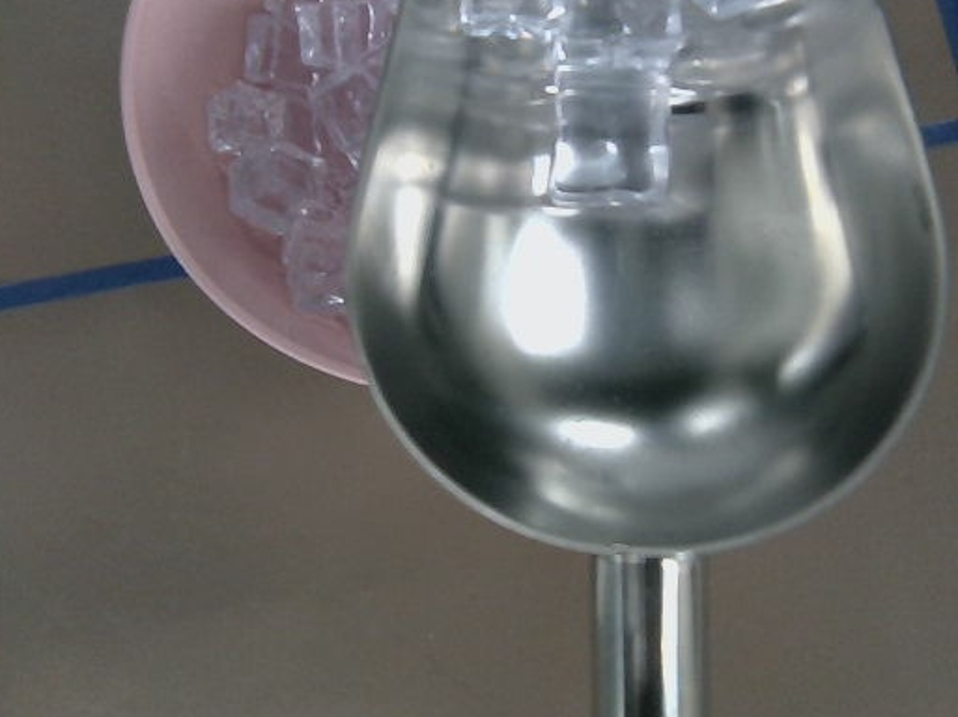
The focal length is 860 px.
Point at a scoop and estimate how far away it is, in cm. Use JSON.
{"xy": [654, 381], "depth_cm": 14.5}
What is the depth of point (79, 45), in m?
0.351
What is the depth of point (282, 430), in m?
0.317
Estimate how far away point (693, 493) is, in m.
0.136
